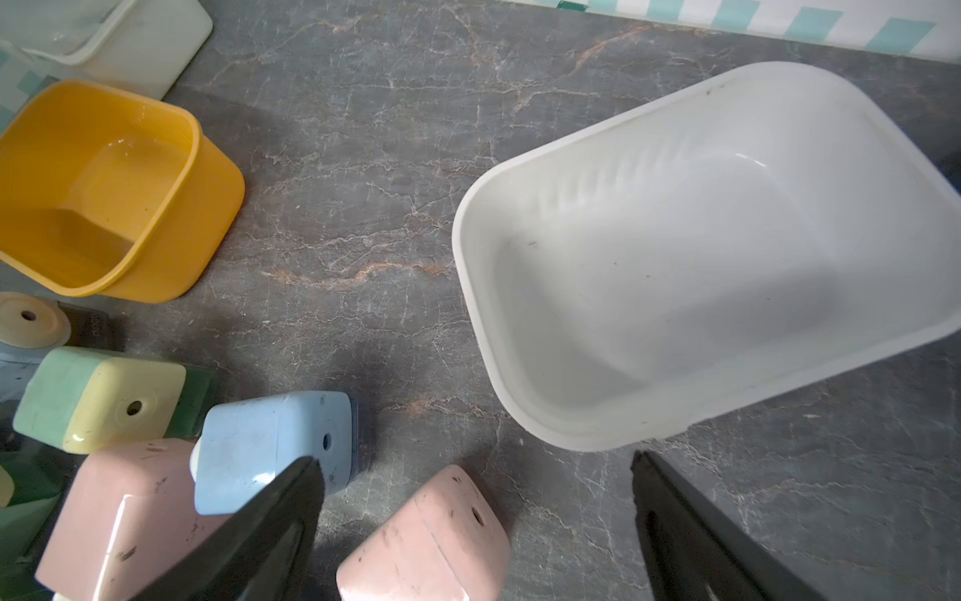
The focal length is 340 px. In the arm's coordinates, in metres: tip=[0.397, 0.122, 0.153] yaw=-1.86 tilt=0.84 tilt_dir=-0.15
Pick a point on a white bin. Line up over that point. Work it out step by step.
White bin: pixel (466, 250)
Going straight down, the gripper lands at: (508, 451)
Gap right in the image ≈ -0.018 m
Gap up in the image ≈ 0.109 m
Image right, in the arm's axes = (cos(yaw), sin(yaw)) = (cos(-1.86), sin(-1.86)) = (-0.285, -0.958)
Image up, in the arm's axes = (-sin(yaw), cos(yaw)) = (0.958, -0.285)
Move = gap right × image right + gap up × image up = -0.018 × (-0.285, -0.958) + 0.109 × (0.958, -0.285) = (0.110, -0.014) m
New position = tip + move = (0.397, 0.122) + (0.110, -0.014) = (0.507, 0.108) m
Distance to move = √(0.110² + (-0.014)²) = 0.111 m
Already lined up (within 0.02 m)? 0.111 ≥ 0.02, so no
